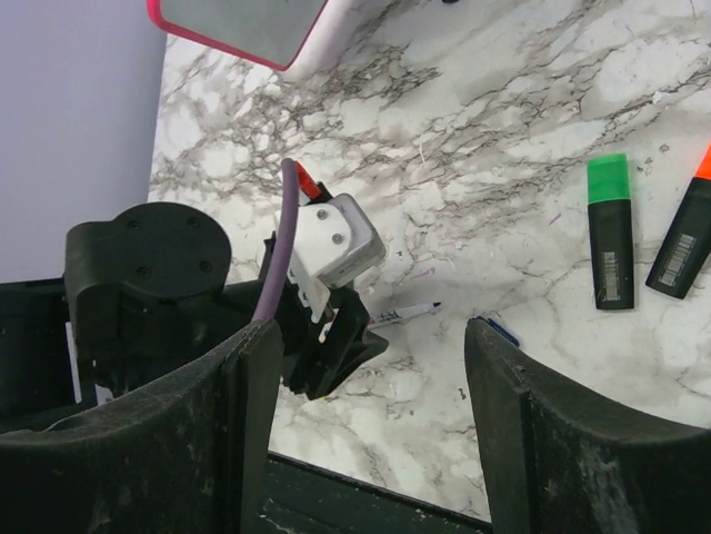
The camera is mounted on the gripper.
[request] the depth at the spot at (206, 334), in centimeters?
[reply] 25.8
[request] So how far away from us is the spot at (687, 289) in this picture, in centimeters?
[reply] 28.1
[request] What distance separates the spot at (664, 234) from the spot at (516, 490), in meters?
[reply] 0.283
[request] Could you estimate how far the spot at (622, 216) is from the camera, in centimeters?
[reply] 30.7
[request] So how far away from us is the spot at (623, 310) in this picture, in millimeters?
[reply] 311
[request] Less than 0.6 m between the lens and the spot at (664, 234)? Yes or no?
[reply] yes
